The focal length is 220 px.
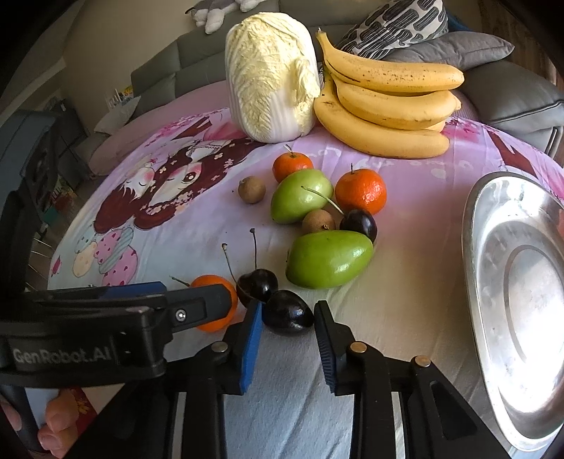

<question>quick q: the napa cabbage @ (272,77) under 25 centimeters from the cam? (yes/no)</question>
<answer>Yes.</answer>
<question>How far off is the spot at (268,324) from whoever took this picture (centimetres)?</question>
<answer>11.7 centimeters.</answer>
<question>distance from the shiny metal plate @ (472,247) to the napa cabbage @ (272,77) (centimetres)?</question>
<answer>22.2 centimeters.</answer>
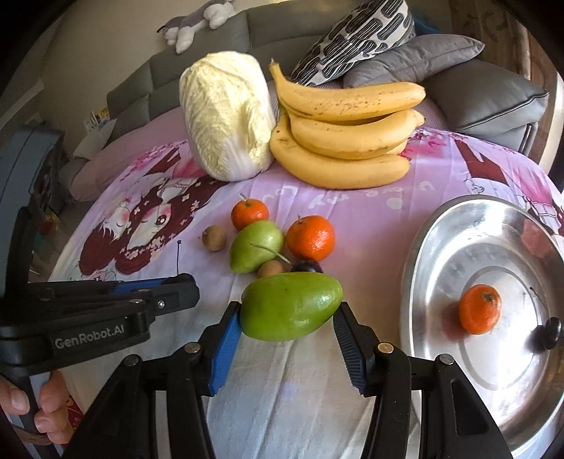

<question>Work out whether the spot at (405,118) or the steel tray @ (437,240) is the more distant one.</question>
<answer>The spot at (405,118).</answer>
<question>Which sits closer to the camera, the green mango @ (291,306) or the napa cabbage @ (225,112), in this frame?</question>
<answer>The green mango.</answer>
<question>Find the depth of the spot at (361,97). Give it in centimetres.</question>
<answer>17.9 centimeters.</answer>
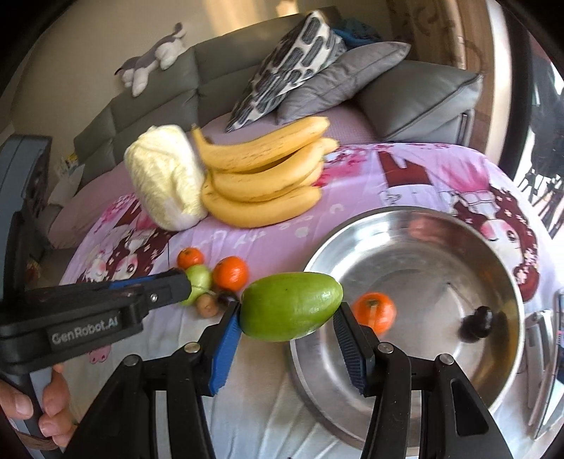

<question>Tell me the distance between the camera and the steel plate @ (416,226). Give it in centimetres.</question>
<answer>21.0 centimeters.</answer>
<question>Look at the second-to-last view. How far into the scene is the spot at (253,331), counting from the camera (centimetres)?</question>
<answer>11.0 centimeters.</answer>
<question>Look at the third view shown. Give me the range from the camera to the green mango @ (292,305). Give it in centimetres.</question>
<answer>10.4 centimeters.</answer>
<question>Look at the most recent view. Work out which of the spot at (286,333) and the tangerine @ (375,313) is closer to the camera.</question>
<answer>The spot at (286,333).</answer>
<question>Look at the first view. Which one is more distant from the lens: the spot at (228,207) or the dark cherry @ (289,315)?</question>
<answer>The spot at (228,207).</answer>
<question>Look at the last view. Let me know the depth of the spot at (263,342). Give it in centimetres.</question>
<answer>19.3 centimeters.</answer>
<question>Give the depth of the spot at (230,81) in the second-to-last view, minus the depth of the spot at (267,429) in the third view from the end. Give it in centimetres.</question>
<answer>6.5 centimeters.</answer>
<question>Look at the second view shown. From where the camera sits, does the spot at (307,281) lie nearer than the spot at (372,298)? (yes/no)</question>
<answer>Yes.</answer>
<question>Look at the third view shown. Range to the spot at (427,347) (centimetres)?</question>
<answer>15.1 centimeters.</answer>
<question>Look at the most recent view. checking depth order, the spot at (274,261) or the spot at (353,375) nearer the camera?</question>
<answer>The spot at (353,375).</answer>
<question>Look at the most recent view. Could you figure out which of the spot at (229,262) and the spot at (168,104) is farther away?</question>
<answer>The spot at (168,104).</answer>
